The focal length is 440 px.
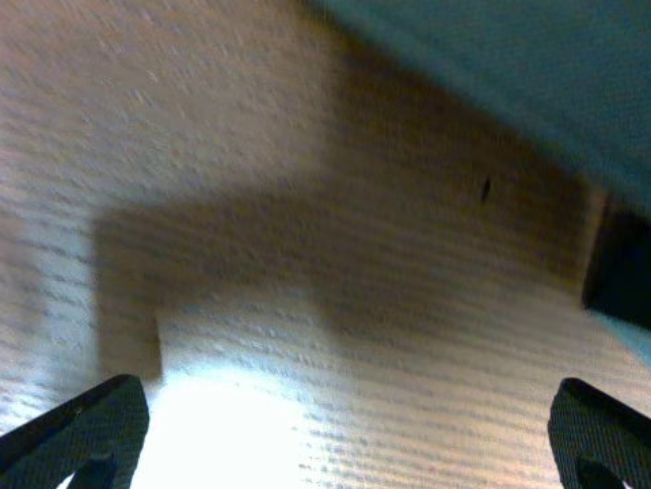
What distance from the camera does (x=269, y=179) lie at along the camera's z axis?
10.5 cm

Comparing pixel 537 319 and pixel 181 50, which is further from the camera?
pixel 537 319

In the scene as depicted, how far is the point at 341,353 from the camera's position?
11.4 cm

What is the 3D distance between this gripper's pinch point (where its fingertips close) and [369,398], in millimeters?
25

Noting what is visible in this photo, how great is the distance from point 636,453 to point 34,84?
0.428ft

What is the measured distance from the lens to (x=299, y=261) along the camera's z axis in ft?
0.357

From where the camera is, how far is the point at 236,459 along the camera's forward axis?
0.373 ft

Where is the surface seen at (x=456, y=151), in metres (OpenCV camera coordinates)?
(0.033, -0.024, 0.111)

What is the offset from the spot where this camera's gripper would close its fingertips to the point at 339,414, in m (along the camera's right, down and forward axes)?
(0.001, 0.011, 0.021)

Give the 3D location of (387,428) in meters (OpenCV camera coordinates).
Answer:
(0.017, 0.050, 0.119)

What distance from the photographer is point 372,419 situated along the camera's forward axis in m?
0.118

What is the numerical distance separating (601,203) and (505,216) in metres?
0.030

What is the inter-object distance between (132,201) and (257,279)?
0.109 feet

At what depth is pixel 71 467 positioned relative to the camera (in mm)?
74

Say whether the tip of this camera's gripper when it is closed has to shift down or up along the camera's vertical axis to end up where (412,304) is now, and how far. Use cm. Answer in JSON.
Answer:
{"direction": "up", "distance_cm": 1.8}

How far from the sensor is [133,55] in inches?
3.81

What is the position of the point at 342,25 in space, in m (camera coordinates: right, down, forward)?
(0.004, -0.051, 0.102)

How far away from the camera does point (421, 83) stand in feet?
0.351

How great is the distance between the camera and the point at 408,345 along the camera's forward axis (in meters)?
0.117

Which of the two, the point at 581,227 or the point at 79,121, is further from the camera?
the point at 581,227

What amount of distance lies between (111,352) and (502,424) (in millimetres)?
107

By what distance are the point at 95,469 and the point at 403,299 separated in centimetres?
7.6

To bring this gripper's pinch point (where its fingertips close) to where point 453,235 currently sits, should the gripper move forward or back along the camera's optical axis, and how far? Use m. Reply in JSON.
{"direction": "forward", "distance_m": 0.019}

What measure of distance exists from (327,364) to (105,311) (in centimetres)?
5.5
